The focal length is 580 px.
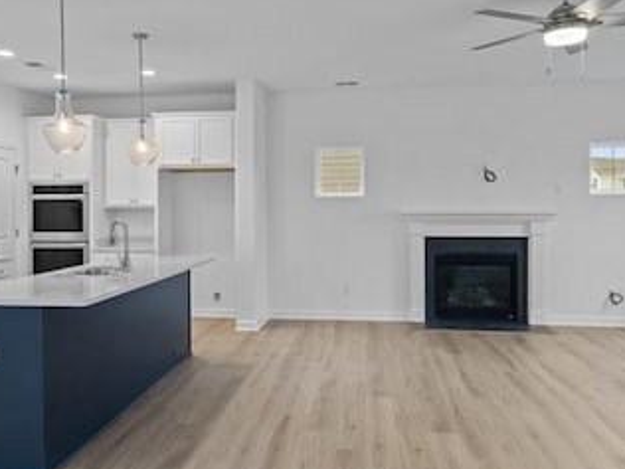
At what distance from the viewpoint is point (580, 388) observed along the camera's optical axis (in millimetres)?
4636

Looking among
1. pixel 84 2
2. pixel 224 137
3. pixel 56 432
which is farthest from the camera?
pixel 224 137

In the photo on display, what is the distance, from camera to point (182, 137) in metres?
6.73

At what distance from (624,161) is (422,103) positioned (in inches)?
94.4

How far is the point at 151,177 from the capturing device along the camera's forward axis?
22.6ft

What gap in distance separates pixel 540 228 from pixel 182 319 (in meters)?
4.17

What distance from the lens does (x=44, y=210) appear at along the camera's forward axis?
6775 mm

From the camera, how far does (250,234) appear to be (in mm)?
6431

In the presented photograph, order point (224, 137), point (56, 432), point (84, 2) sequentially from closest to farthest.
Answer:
point (56, 432) < point (84, 2) < point (224, 137)

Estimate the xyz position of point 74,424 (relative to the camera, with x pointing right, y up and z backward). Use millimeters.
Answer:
(-1366, -1076, -3357)

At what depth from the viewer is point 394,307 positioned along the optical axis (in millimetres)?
7152

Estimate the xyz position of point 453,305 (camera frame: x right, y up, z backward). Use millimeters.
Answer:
(1662, -821, -7037)

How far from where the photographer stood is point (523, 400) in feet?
14.3

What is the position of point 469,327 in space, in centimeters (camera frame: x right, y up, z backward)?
(179, -104, -682)

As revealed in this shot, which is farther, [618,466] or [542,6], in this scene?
[542,6]

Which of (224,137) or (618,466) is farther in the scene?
(224,137)

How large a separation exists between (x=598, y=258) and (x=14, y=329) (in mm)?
6212

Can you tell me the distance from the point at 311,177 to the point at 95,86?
279 centimetres

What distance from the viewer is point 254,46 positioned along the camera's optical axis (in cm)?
503

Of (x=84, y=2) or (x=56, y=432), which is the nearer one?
(x=56, y=432)

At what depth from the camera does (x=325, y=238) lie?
7180mm

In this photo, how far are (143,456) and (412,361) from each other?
280cm

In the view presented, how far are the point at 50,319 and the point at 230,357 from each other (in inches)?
100
